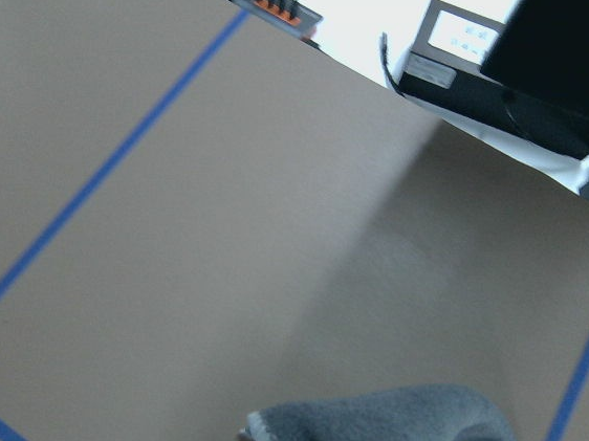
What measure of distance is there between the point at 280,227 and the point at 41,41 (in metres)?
0.30

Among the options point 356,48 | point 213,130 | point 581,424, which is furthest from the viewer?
point 356,48

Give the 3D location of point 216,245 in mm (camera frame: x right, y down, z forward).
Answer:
(-64, 21, 398)

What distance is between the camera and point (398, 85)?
0.56 meters

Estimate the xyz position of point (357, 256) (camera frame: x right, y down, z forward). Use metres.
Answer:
(0.052, 0.029, 0.397)

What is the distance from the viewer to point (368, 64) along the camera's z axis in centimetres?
58.9

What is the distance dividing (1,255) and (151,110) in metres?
0.17

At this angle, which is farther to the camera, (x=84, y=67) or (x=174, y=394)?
(x=84, y=67)

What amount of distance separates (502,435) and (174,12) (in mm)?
474

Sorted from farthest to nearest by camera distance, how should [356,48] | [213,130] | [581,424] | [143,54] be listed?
[356,48]
[143,54]
[213,130]
[581,424]

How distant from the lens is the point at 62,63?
1.515 feet

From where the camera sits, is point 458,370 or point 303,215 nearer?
point 458,370

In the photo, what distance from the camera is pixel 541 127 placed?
0.51 meters

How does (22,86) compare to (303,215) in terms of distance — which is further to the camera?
(22,86)

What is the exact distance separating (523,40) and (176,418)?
1.260 ft

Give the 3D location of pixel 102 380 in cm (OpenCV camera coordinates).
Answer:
(-14.2, 11.8, 35.9)

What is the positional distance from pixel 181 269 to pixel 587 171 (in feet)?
1.35

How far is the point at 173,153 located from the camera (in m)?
0.43

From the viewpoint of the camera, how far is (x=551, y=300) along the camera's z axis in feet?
1.26

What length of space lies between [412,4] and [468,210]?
345mm

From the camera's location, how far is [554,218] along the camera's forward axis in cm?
41.1

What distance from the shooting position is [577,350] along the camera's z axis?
0.37 meters

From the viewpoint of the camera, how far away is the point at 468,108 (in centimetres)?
53.6
